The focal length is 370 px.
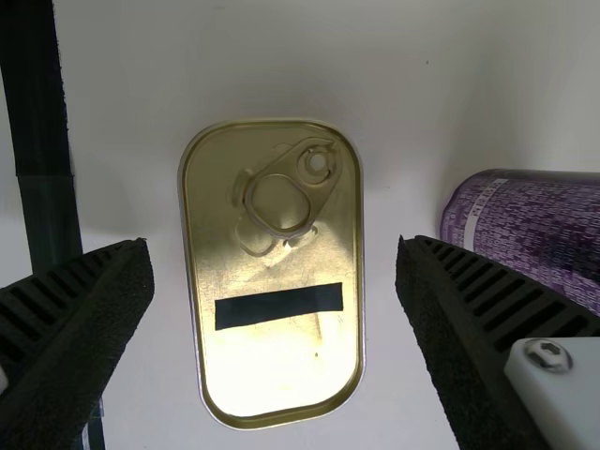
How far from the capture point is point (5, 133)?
12.9 centimetres

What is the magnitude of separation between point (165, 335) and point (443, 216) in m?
0.138

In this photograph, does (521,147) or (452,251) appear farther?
(521,147)

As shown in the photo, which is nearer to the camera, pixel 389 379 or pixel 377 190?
pixel 377 190

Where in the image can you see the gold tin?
[281, 367]

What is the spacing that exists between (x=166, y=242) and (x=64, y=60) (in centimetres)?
7.4

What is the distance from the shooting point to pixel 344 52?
0.495 feet

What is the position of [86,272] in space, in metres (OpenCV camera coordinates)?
(-0.056, 0.012, 0.095)

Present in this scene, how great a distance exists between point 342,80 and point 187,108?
0.064 metres

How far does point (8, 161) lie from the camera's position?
13.1 centimetres

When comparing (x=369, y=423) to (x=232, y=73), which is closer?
(x=232, y=73)

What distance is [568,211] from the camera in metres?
0.124

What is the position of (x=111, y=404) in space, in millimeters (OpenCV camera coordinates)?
(-81, 77, 156)

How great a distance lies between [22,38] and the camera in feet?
0.407

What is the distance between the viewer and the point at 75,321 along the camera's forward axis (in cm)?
7.8

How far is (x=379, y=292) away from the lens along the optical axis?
0.175m

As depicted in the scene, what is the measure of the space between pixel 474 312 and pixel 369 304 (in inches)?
3.82

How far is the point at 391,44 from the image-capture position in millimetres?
155
